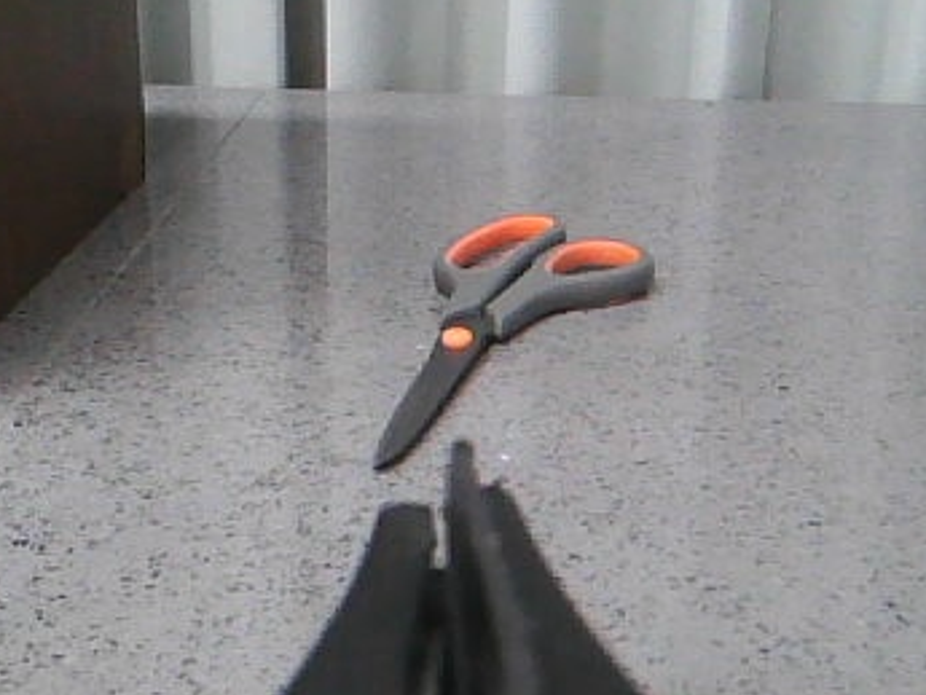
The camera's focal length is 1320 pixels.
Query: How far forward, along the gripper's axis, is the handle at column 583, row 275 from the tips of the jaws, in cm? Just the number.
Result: 34.7
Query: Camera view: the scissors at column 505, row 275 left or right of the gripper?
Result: right
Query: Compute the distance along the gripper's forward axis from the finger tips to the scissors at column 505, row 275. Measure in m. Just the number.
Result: 0.350
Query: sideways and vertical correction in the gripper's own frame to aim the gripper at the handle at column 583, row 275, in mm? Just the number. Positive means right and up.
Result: [+51, -110]
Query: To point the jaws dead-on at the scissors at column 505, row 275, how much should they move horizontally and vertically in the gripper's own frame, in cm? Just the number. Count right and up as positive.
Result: [+2.2, -11.1]
